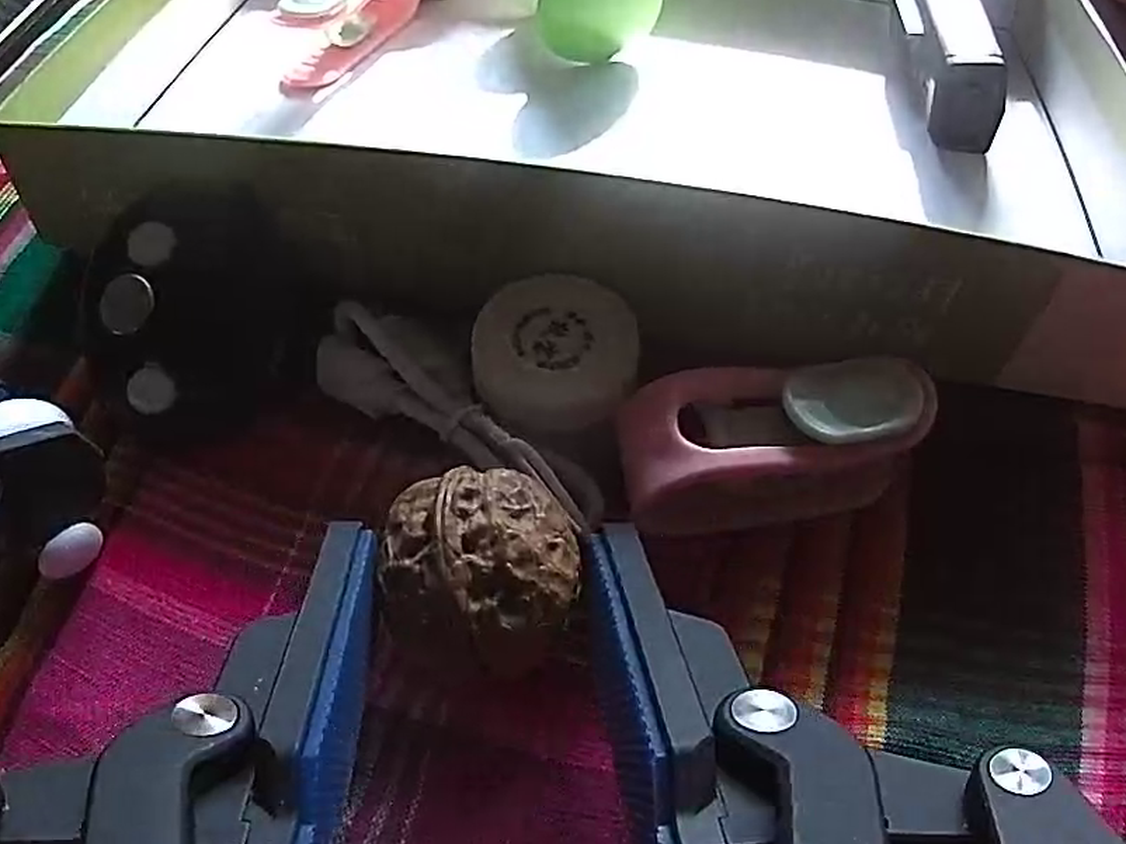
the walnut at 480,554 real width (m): 0.03
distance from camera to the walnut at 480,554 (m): 0.11
